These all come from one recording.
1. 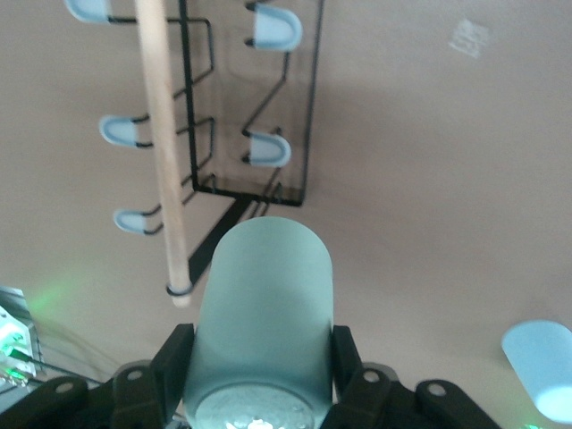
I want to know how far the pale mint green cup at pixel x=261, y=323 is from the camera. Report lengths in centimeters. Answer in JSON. {"value_cm": 12.8}
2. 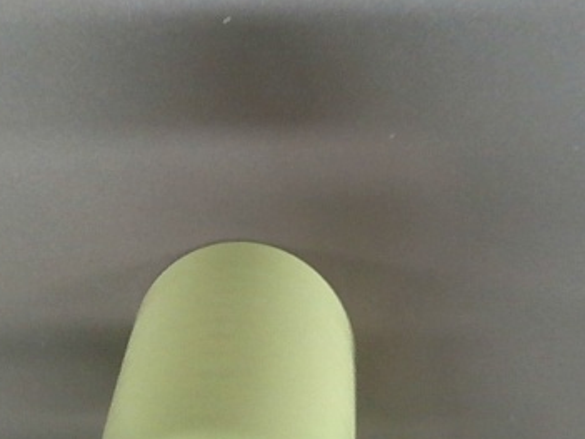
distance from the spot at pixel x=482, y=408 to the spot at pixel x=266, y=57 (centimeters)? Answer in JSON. {"value_cm": 12.9}
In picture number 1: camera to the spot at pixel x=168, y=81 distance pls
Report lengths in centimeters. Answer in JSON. {"value_cm": 18.4}
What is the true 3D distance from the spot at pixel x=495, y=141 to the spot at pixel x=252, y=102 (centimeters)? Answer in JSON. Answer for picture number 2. {"value_cm": 6.9}
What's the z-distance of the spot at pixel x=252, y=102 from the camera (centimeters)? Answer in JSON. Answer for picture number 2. {"value_cm": 18.0}
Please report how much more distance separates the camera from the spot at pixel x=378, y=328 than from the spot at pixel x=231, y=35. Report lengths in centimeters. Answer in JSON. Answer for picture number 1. {"value_cm": 13.8}
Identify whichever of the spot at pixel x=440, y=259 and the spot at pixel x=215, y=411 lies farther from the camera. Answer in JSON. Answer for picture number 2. {"value": "spot at pixel x=440, y=259"}
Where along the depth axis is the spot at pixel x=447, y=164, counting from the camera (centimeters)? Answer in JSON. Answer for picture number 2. {"value_cm": 18.5}
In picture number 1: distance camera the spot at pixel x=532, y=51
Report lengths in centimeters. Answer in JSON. {"value_cm": 28.2}
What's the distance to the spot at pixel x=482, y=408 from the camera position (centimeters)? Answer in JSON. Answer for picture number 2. {"value_cm": 20.7}
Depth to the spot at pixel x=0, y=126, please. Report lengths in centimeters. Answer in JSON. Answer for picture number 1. {"value_cm": 43.1}
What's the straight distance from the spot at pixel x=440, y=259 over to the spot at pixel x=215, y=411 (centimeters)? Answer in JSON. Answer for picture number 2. {"value_cm": 9.1}
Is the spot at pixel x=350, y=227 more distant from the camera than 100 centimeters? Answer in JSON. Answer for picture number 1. {"value": false}
